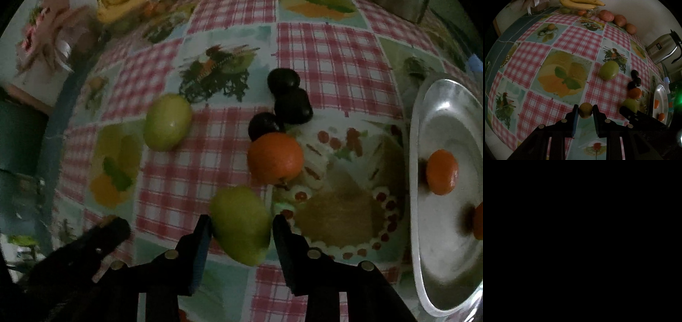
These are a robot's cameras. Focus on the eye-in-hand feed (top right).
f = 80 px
* **nearer the camera, the small round yellow-brown fruit seen at [585, 110] or pixel [542, 82]:** small round yellow-brown fruit seen at [585, 110]
* **sensor-to-checked fruit-print tablecloth seen at [576, 40] distance (centimetres):** 19.1
* **pixel [598, 63] range from camera (centimetres):** 18.6
